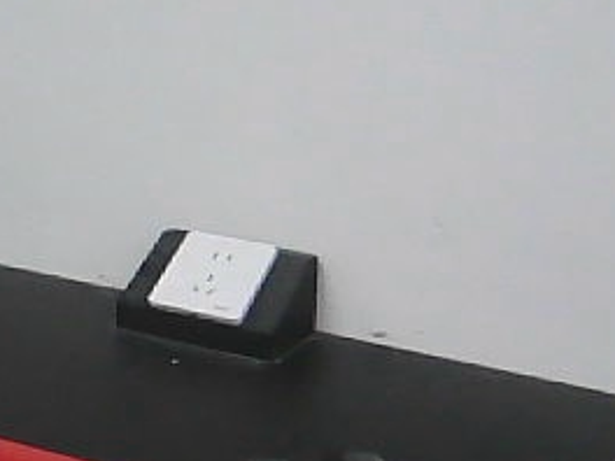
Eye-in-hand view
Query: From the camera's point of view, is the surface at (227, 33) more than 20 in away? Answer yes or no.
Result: Yes
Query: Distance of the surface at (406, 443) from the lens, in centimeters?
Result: Roughly 79.0 cm
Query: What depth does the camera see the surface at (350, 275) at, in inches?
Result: Roughly 38.5 in
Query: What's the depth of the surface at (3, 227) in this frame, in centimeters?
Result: Roughly 111.7 cm
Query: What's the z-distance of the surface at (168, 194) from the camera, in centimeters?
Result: Roughly 103.3 cm
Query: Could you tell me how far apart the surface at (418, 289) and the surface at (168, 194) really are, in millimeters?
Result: Roughly 243 mm
